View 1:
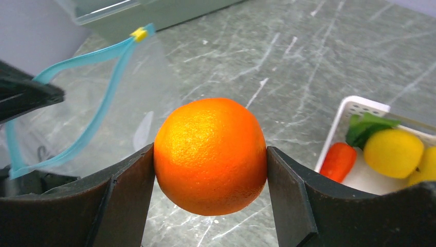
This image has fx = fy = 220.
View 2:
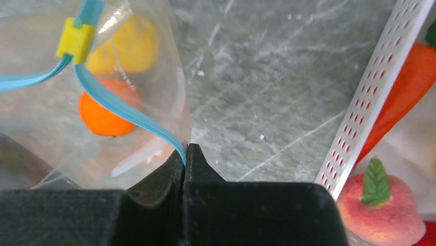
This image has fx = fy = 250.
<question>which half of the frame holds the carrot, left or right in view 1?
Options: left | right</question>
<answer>right</answer>
